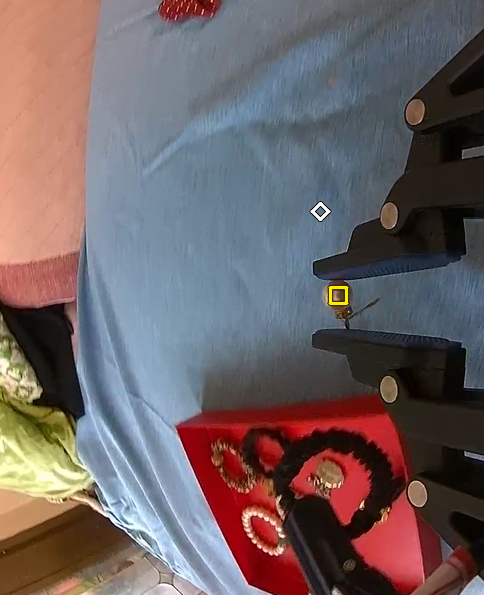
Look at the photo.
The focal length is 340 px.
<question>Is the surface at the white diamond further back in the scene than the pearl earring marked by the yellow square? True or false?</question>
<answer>True.</answer>
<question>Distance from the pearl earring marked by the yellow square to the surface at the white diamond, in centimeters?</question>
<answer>10.5 centimetres.</answer>
